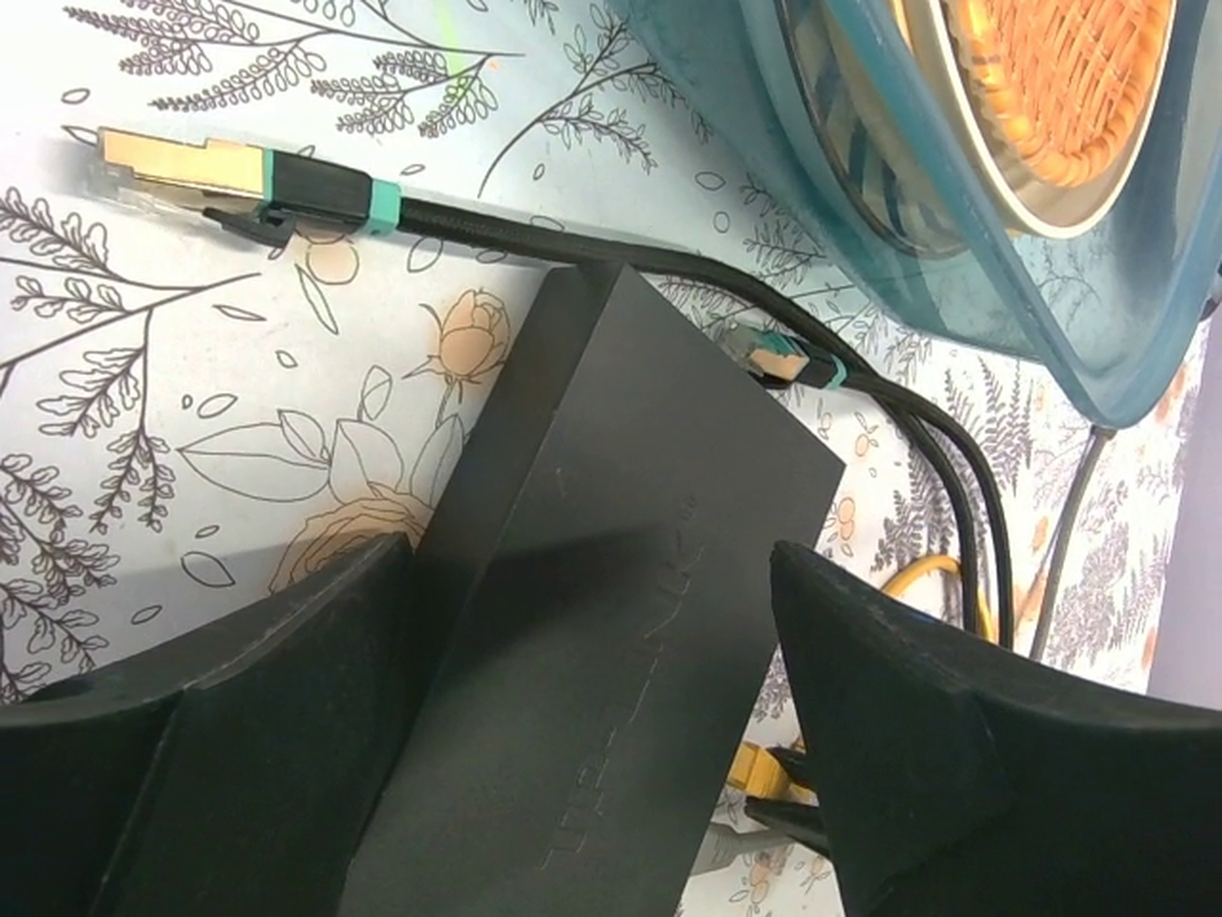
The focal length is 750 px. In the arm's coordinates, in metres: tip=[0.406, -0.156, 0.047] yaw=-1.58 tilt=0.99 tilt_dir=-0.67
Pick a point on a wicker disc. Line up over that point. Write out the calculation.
Wicker disc: pixel (1062, 71)
Going straight down, the gripper lands at: (583, 554)
Offset right in the picture ≈ 0.153 m
Offset up in the picture ≈ 0.119 m
Picture right, in the arm's axes = (cos(yaw), sin(yaw)) = (cos(-1.58), sin(-1.58)) = (-0.009, -1.000)
Picture up, in the arm's axes = (-sin(yaw), cos(yaw)) = (1.000, -0.009)
Move = offset right × picture right + offset up × picture up = 0.153 × (-0.009, -1.000) + 0.119 × (1.000, -0.009) = (0.118, -0.154) m
New position = tip + move = (0.406, -0.156) + (0.118, -0.154) = (0.524, -0.310) m
Length of the move = √(0.118² + (-0.154)²) = 0.194 m
Lined up before moving (within 0.02 m)? 0.194 ≥ 0.02, so no
